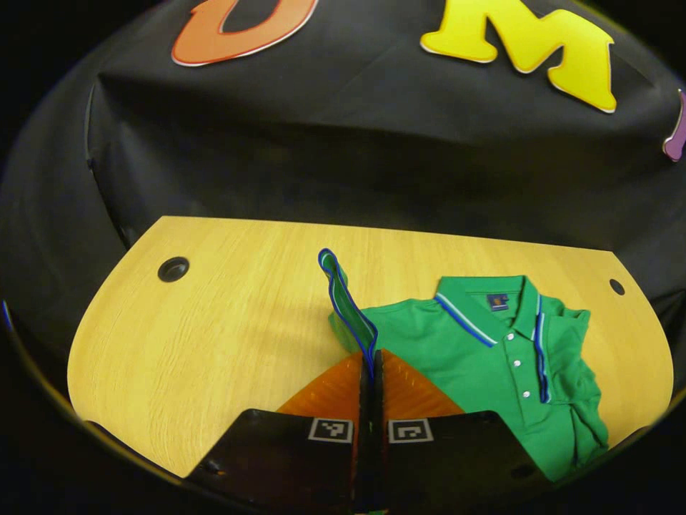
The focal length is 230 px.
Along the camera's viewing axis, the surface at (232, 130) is 24.6cm out.
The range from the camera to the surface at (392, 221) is 36.6cm.
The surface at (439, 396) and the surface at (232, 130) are 37.7cm apart.
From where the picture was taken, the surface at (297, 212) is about 35.8cm away.
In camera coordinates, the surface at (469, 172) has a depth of 28.1cm.
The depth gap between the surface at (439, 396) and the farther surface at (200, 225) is 27.7cm.
